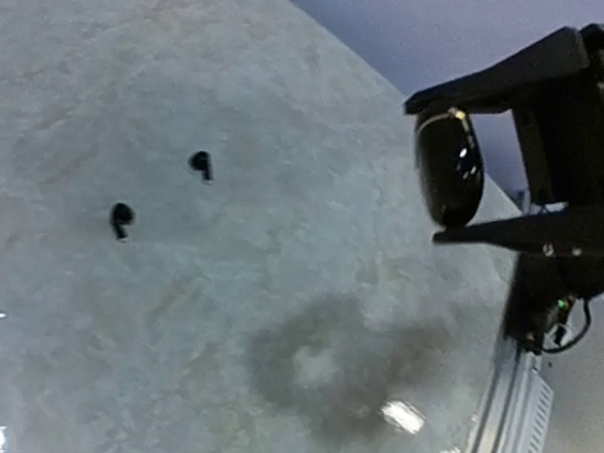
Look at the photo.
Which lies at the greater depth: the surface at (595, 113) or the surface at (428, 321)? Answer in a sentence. The surface at (428, 321) is deeper.
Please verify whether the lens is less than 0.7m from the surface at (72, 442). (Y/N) Y
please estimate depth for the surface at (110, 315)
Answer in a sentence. I'd say 0.353m.
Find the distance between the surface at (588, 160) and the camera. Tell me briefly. Looks like 0.193m.
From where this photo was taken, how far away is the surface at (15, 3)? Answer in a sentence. The camera is 0.451m from the surface at (15, 3).
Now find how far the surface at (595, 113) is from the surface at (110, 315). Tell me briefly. Close to 0.337m.
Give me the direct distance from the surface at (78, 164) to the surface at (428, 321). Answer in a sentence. They're about 0.385m apart.
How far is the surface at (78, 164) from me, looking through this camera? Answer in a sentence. It's 0.400m away.
